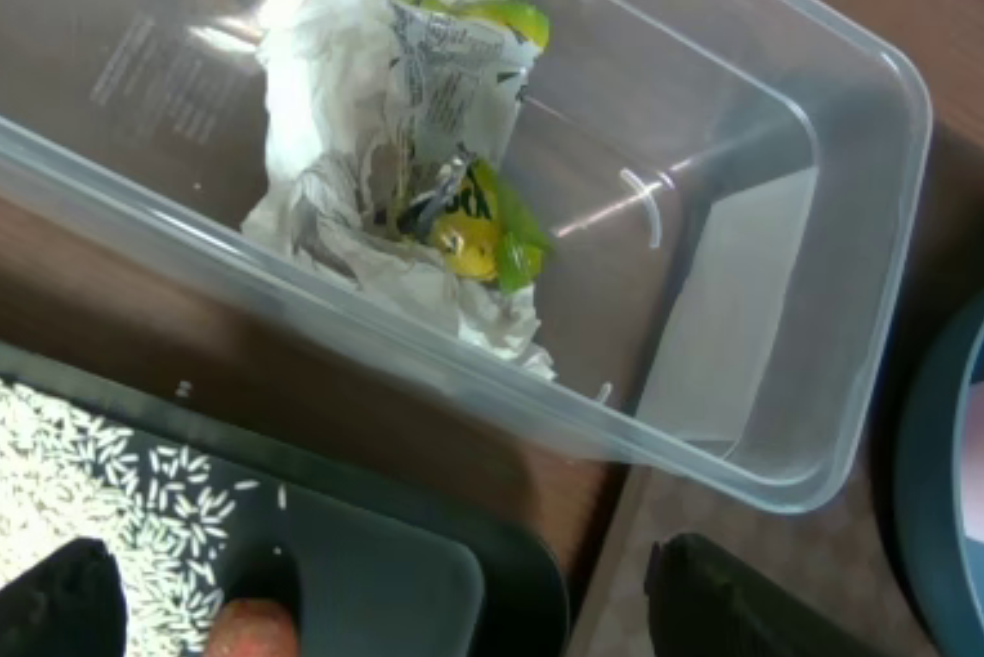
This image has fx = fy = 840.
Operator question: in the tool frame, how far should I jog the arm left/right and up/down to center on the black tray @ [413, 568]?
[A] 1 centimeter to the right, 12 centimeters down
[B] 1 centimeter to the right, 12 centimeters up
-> [A] 1 centimeter to the right, 12 centimeters down
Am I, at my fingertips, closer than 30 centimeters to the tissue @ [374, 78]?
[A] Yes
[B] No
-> [A] Yes
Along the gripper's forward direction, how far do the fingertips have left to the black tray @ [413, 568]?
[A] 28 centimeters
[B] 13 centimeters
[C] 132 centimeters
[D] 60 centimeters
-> [B] 13 centimeters
